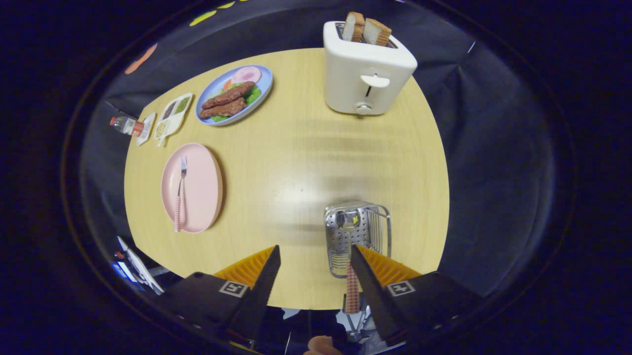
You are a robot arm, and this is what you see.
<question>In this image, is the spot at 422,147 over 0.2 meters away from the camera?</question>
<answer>Yep</answer>
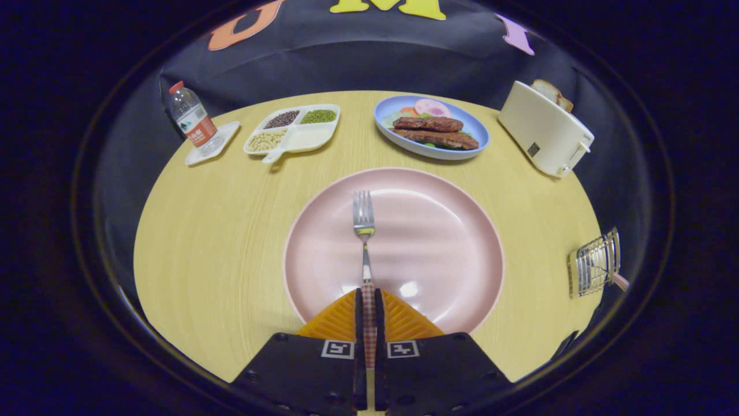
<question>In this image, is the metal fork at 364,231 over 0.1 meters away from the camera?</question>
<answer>Yep</answer>
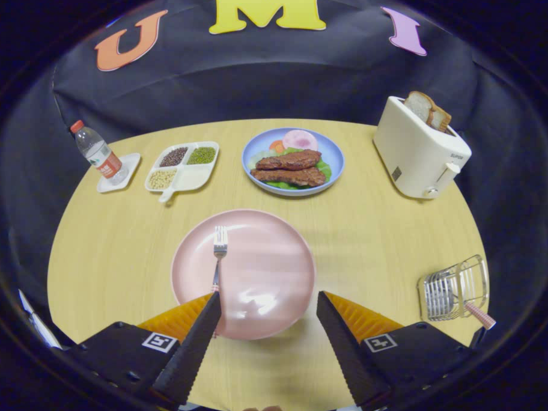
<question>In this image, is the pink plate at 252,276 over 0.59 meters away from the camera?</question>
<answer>Nope</answer>
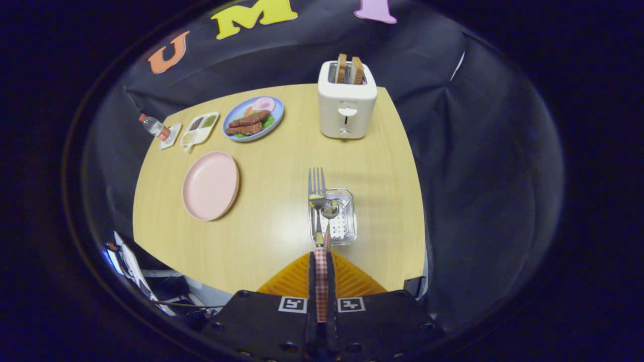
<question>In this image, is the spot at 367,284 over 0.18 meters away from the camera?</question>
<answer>Nope</answer>
